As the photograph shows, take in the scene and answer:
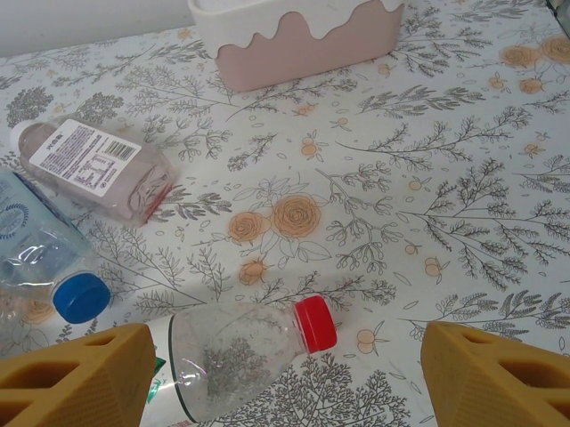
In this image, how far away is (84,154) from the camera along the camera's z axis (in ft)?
0.96

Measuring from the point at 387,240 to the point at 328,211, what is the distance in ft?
0.17

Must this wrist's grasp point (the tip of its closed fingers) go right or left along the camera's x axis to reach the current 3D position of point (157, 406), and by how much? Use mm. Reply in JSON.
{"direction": "left", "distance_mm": 65}

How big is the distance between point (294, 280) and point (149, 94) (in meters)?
0.26

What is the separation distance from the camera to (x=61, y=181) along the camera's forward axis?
28.4 centimetres

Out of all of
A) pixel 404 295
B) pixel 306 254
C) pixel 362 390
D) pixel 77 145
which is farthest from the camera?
pixel 77 145

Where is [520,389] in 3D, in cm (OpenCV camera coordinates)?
(4.1, 3.1, 6.0)

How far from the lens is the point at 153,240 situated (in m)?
0.29

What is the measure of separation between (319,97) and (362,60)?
5.8cm

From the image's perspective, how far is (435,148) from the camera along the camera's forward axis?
0.948ft

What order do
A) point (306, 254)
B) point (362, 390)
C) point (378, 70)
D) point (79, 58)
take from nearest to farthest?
1. point (362, 390)
2. point (306, 254)
3. point (378, 70)
4. point (79, 58)

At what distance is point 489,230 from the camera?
24.9 cm

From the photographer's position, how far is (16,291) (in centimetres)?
24.5

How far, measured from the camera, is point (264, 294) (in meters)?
0.25

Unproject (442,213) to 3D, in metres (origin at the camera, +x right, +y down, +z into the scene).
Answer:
(0.117, 0.000, 0.261)

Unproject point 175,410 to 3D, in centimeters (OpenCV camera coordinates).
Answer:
(-5.6, 10.1, 17.7)

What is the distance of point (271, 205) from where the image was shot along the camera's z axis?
11.30 inches

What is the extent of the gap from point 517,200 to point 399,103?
0.420ft

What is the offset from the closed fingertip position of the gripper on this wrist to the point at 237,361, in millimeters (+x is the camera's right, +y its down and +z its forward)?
(-32, 61, 129)

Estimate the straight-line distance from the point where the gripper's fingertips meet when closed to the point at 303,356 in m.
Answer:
0.15

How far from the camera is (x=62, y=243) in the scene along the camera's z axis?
25.3 cm

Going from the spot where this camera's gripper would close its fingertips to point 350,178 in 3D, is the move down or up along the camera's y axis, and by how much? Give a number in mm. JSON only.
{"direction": "up", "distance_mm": 62}

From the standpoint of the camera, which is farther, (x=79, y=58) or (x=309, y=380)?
(x=79, y=58)

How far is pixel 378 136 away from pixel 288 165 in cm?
8.3

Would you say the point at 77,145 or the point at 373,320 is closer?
the point at 373,320

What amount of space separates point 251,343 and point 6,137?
14.37 inches
